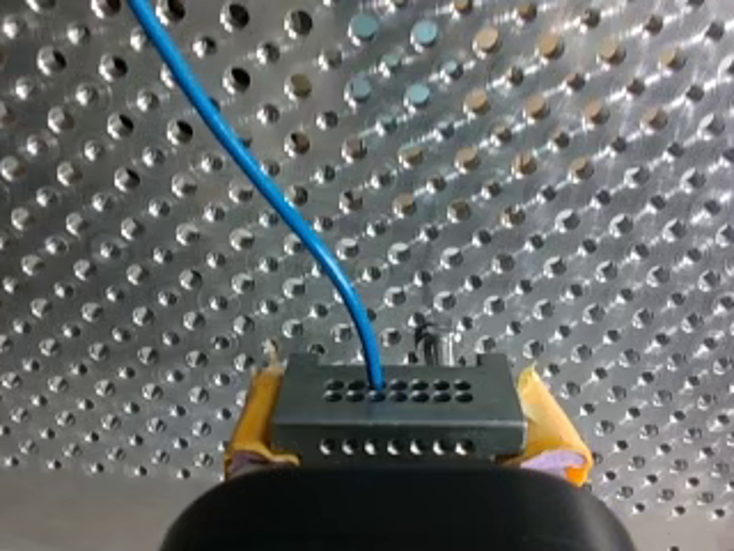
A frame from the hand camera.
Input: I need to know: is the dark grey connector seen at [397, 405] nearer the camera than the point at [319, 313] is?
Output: yes
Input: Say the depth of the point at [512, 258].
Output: 26.5 centimeters
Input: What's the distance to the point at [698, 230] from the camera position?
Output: 25.6 centimeters
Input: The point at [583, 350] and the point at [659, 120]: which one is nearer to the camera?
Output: the point at [659, 120]
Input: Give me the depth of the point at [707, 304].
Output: 27.2 centimeters
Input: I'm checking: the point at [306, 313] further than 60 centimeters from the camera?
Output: no
